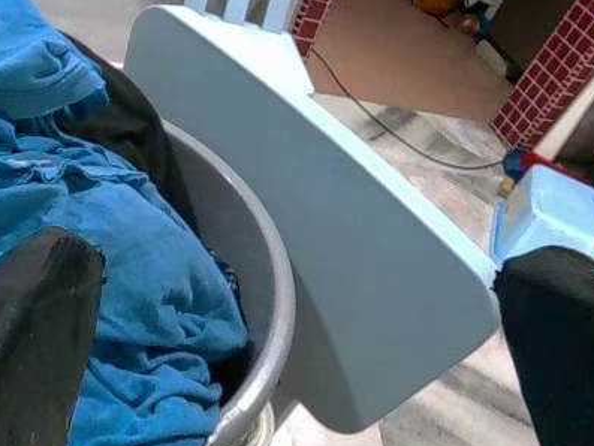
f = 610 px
Prompt: Give me the depth of point (33, 193). Tell me briefly.
Response: 26.2 cm or so.

Prompt: Let me know whether point (329, 120) is farther from the camera than 100 cm. (yes/no)
Response: no

Prompt: If I drew a straight line from point (563, 364) to point (329, 120), how long would it be? Tell me briefly.
Response: My estimate is 37.3 cm.

